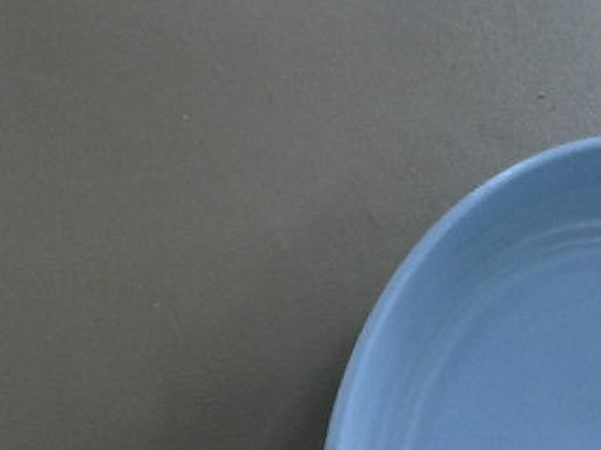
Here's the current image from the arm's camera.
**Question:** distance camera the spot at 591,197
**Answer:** ~207 millimetres

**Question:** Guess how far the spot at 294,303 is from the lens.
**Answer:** ~200 millimetres

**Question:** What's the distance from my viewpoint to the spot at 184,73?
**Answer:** ~207 millimetres

